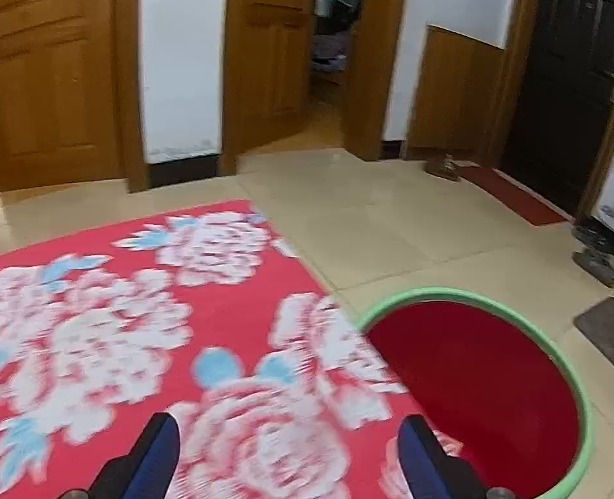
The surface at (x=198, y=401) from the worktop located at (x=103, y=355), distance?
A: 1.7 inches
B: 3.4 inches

B

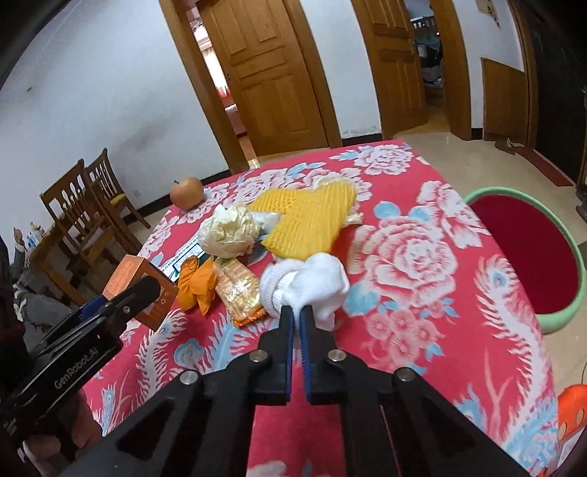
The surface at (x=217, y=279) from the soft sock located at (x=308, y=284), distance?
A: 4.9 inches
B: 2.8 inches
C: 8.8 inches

A

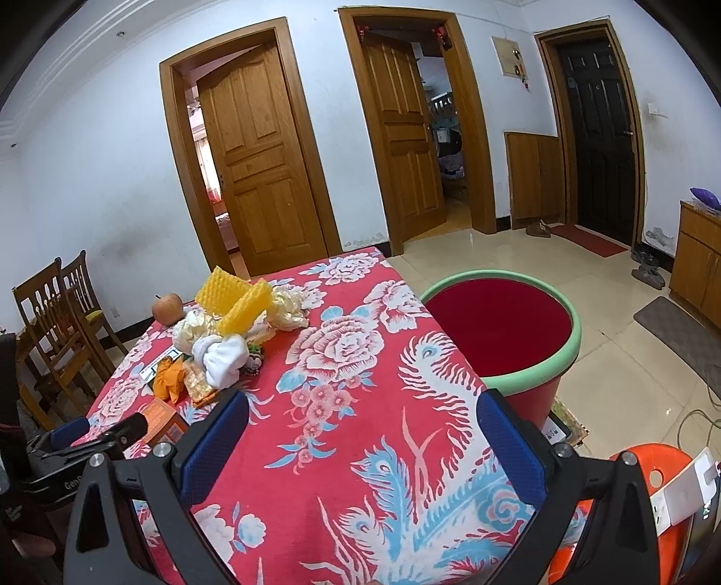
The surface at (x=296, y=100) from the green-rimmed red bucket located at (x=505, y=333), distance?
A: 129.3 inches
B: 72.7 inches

B

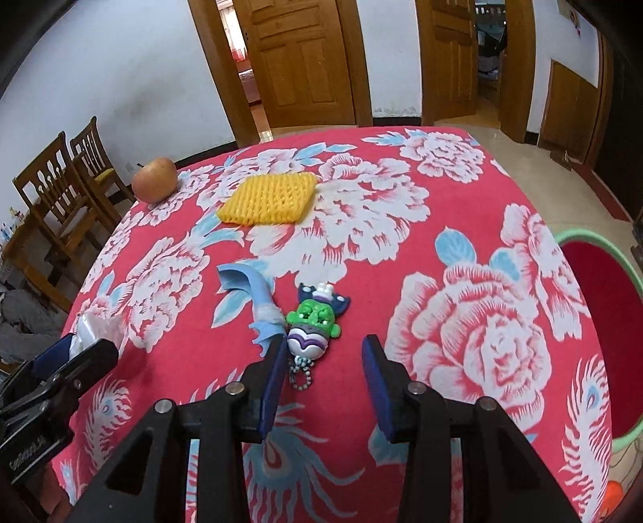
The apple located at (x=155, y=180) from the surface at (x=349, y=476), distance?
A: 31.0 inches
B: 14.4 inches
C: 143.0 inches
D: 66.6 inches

B

